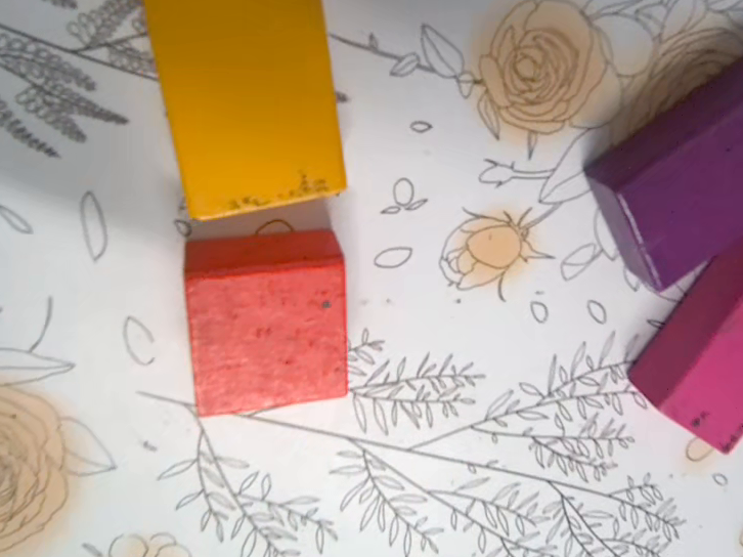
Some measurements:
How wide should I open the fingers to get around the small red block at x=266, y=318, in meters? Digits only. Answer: 0.030
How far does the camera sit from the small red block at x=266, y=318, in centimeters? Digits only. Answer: 13.1
